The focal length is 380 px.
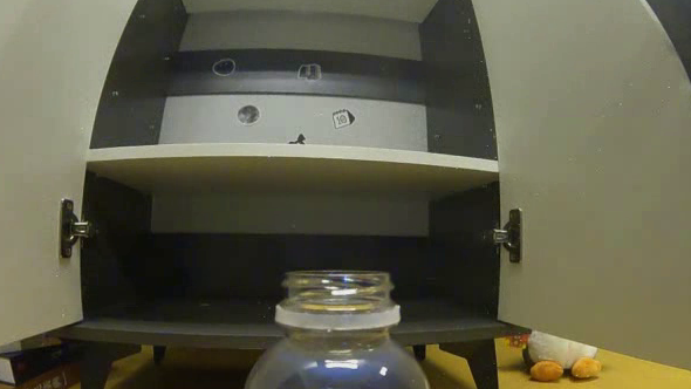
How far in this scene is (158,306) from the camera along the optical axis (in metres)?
0.41

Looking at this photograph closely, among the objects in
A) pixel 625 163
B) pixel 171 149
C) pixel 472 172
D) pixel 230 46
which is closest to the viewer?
pixel 625 163

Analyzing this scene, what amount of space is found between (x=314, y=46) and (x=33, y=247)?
0.57 metres

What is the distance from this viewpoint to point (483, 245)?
400 millimetres

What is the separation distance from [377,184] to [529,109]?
213 mm

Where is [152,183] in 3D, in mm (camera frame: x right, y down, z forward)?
(-236, -25, 420)

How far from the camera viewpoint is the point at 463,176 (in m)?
0.39

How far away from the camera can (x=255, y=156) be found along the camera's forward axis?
0.33 m

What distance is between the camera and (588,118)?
0.799ft

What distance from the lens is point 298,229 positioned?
56.1 cm

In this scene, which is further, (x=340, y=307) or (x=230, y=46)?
(x=230, y=46)

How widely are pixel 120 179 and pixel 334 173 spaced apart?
0.820 feet

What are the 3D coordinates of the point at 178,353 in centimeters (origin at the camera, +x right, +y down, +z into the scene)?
(-27.8, 28.4, 51.7)

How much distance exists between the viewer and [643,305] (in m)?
0.18

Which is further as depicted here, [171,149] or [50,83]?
[171,149]

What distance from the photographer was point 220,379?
42.5 centimetres

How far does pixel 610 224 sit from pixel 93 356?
1.527 ft

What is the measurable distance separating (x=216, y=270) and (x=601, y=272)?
494mm

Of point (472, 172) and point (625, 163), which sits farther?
point (472, 172)

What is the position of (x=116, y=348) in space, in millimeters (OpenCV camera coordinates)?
(-222, 156, 280)

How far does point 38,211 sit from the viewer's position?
0.721ft

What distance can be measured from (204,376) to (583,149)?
530 mm

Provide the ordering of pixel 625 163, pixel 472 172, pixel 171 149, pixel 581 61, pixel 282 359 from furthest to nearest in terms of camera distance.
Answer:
pixel 472 172
pixel 171 149
pixel 581 61
pixel 625 163
pixel 282 359
